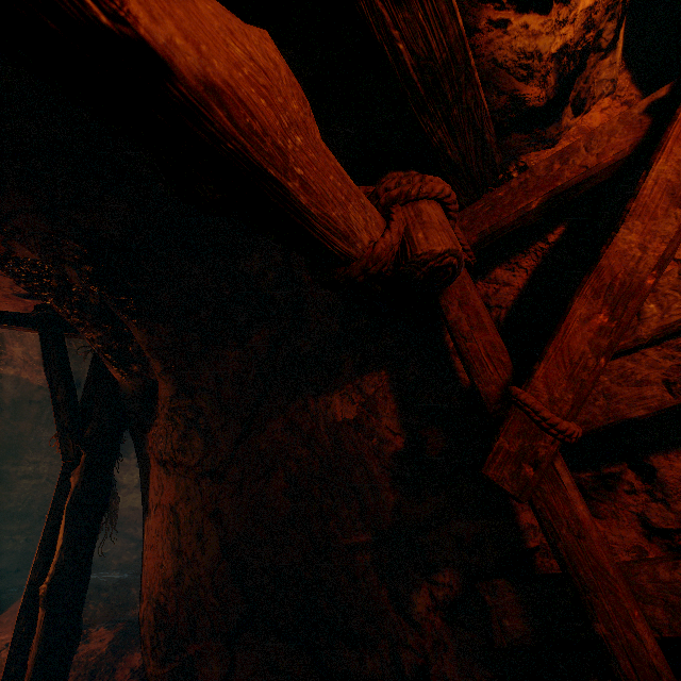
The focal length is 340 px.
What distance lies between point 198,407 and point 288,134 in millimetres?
2919

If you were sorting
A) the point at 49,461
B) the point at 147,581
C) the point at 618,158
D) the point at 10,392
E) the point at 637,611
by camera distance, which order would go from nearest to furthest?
the point at 637,611, the point at 618,158, the point at 147,581, the point at 10,392, the point at 49,461

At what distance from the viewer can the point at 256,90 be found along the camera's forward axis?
0.90 m

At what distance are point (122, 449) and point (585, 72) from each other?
1037cm

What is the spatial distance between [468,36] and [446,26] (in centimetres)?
14

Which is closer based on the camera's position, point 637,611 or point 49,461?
point 637,611

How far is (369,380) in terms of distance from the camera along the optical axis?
89.7 inches

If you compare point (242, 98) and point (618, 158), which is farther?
point (618, 158)

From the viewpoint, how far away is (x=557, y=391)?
124 cm

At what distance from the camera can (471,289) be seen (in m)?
1.69

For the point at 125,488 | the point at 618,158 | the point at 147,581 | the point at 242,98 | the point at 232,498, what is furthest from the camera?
the point at 125,488

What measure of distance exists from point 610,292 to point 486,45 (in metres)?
1.04

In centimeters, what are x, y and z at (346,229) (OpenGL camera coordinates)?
(2, 42, -130)

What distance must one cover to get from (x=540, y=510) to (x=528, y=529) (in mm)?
496

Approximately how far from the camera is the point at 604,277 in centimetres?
125

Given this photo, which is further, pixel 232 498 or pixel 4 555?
pixel 4 555

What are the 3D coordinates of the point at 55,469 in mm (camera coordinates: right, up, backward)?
(-6178, -2806, -7391)

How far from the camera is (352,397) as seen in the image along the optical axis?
2.31m

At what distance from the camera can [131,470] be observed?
834cm

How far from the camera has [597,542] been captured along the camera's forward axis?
118 centimetres

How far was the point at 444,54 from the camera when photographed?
1.26 metres

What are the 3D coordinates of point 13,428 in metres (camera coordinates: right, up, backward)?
(-6.57, -1.76, -6.84)

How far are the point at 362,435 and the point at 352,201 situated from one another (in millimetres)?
1478
